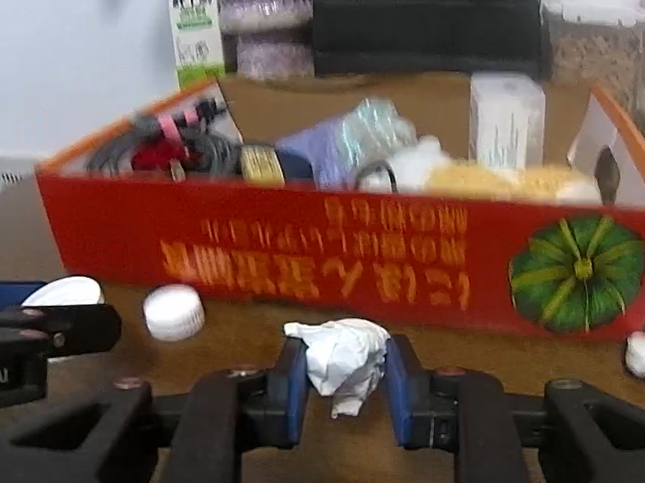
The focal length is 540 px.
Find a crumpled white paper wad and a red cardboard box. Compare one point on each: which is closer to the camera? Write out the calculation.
Crumpled white paper wad: pixel (343, 347), depth ≈ 13.3 cm
Red cardboard box: pixel (361, 256), depth ≈ 23.1 cm
Comparison: 13.3 < 23.1
Closer to the camera: crumpled white paper wad
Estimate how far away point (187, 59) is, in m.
0.688
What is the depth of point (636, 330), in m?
0.211
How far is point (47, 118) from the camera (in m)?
1.016
